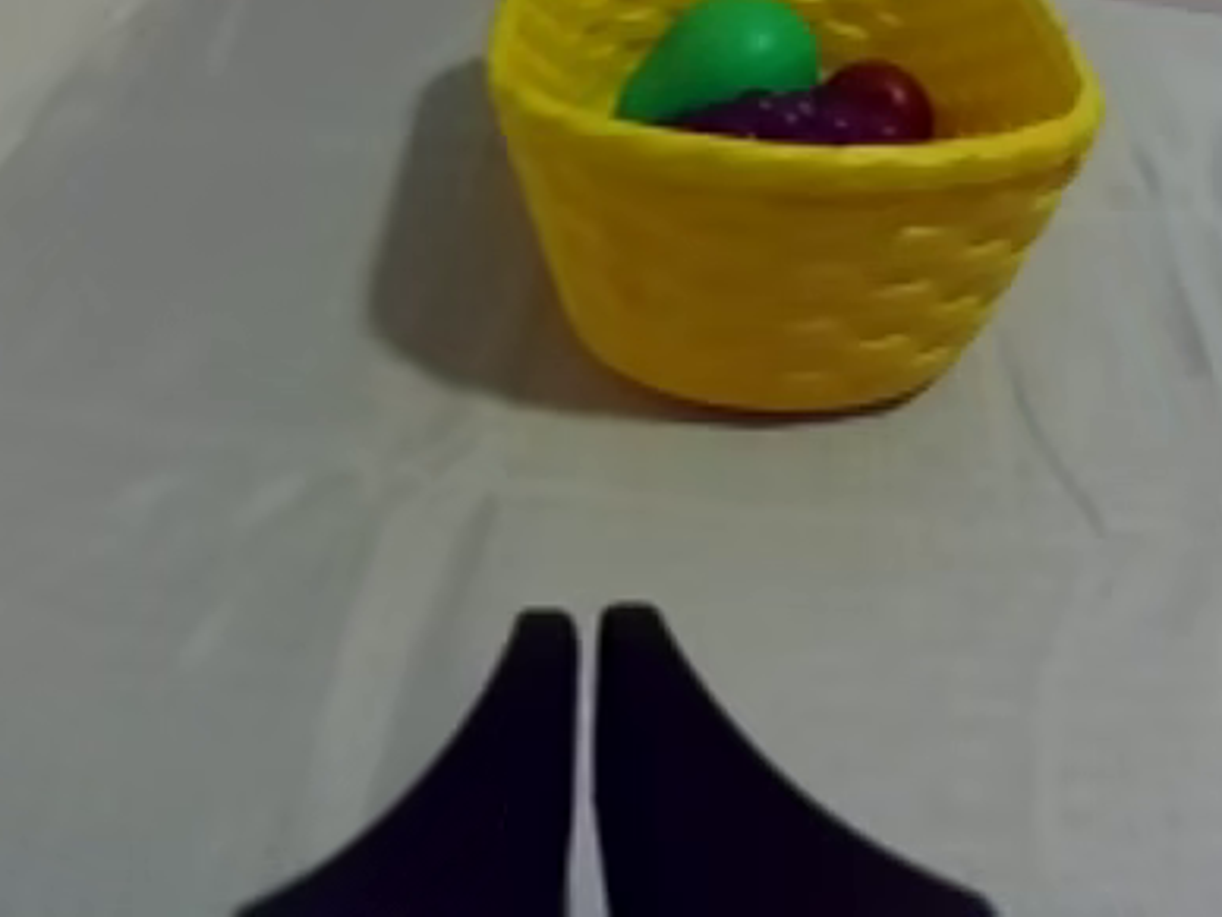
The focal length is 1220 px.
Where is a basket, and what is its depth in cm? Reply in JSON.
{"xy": [792, 206], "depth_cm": 31.9}
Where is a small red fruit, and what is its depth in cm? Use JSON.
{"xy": [883, 102], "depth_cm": 44.8}
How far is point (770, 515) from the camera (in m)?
0.363
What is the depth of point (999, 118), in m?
0.415
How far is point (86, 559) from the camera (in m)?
0.365
